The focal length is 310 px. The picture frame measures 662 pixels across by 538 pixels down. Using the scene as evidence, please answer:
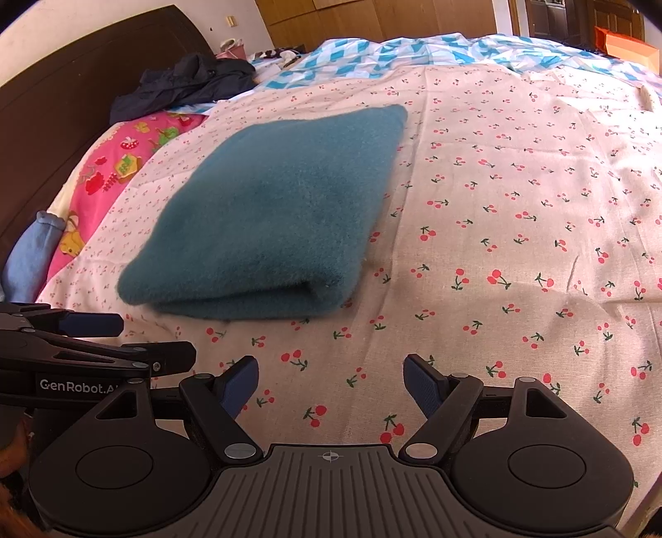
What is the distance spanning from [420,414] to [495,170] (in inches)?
9.45

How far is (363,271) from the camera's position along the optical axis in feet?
0.74

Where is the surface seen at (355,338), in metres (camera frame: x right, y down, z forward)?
(0.014, 0.033, 0.192)

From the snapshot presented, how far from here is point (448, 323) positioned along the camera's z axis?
184mm

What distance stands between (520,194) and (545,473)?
0.846 feet

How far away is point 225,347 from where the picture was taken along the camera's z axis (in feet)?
0.71

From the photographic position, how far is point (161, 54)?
87.3 centimetres

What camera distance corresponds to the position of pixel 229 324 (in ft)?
0.75

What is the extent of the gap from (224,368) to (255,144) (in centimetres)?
22.7

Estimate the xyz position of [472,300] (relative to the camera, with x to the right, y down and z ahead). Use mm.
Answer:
(92, 9, 190)

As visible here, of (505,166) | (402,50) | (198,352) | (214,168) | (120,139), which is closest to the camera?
(198,352)

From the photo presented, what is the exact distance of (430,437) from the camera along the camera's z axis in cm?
6.1

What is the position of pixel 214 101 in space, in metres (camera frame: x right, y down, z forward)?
(-0.342, -0.536, 0.730)

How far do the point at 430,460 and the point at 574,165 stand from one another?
13.43 inches

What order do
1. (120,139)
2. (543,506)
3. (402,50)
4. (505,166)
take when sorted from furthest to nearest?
(402,50), (120,139), (505,166), (543,506)

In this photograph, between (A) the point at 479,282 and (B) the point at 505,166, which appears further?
(B) the point at 505,166

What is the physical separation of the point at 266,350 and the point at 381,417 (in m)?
0.09

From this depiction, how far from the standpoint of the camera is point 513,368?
148 millimetres

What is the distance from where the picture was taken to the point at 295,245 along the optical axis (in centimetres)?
17.6

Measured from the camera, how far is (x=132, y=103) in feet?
2.02

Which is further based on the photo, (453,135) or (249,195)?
(453,135)

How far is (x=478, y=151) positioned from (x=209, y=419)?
1.105 ft

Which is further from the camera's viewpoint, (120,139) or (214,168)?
(120,139)
